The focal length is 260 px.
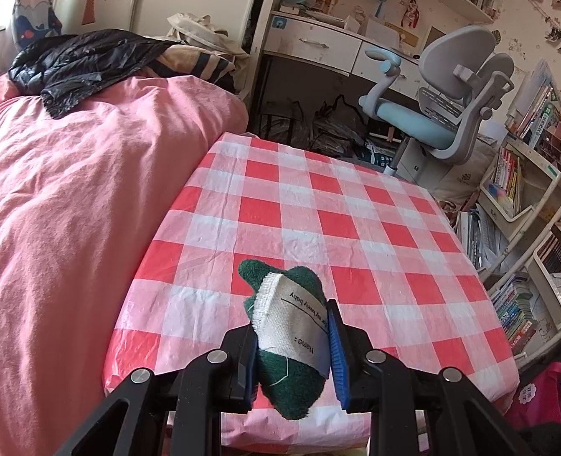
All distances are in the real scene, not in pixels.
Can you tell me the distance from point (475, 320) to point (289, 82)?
65.39 inches

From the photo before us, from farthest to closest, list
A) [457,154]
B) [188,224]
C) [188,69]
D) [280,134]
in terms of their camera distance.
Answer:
1. [280,134]
2. [457,154]
3. [188,69]
4. [188,224]

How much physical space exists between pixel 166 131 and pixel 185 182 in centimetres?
10.4

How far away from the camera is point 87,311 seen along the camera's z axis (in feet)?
0.56

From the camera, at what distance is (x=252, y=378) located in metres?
0.07

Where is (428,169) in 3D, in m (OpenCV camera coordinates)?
(0.692, -0.285, 1.053)

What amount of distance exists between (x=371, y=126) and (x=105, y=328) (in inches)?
71.12

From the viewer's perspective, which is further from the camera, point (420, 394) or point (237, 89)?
point (237, 89)

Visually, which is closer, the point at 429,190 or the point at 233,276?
the point at 233,276

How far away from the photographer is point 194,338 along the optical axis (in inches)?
7.58

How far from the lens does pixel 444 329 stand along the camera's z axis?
25.6cm

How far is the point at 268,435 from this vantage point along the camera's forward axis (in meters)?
0.15

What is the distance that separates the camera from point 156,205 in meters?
0.30

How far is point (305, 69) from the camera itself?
1.44 metres

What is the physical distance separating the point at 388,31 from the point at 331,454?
6.398ft

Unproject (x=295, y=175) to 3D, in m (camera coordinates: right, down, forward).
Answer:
(0.025, -0.092, 0.445)

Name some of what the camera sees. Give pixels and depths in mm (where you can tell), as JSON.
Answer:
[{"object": "grey-blue desk chair", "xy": [440, 101], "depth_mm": 660}, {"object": "pink bed", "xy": [64, 205]}, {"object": "red-checked table", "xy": [336, 205], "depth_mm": 406}, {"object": "green cloth", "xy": [290, 339], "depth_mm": 84}, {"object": "black jacket", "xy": [81, 63]}]

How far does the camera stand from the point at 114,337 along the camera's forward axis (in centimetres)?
17.3
